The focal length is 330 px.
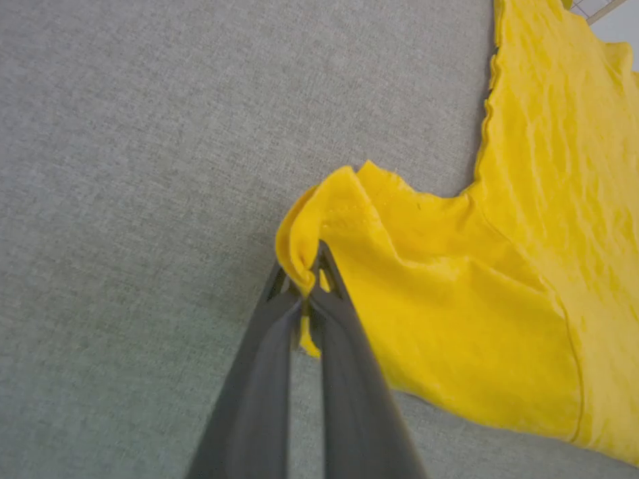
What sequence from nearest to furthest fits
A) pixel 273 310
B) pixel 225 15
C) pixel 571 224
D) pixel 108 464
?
1. pixel 273 310
2. pixel 108 464
3. pixel 225 15
4. pixel 571 224

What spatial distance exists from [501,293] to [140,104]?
0.576ft

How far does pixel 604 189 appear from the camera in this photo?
23.9 centimetres

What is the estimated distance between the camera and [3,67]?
107 millimetres

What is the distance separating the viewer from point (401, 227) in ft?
0.497

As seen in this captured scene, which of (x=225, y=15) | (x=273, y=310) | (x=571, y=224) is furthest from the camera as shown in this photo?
(x=571, y=224)

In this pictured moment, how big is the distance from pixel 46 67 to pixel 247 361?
13.5 cm

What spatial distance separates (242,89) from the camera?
0.141m

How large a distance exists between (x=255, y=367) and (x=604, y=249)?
25.2 cm

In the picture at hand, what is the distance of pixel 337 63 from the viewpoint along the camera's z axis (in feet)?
0.554

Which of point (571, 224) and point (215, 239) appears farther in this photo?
point (571, 224)

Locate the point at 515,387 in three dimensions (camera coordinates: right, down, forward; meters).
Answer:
(0.088, 0.066, 0.154)

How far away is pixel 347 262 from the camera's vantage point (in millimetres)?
127

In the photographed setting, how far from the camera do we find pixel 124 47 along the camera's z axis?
125mm

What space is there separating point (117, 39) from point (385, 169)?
13.2cm

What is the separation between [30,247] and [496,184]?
21.1 centimetres

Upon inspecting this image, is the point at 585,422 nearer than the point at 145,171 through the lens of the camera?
No

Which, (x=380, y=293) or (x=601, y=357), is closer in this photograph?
(x=380, y=293)

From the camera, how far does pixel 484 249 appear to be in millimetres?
166

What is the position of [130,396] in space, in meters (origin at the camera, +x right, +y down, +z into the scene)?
(-0.064, 0.053, 0.107)

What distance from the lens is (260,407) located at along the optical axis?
0.195 ft

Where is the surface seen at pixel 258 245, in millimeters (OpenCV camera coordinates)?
(-25, 2, 131)

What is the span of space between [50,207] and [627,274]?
1.067ft
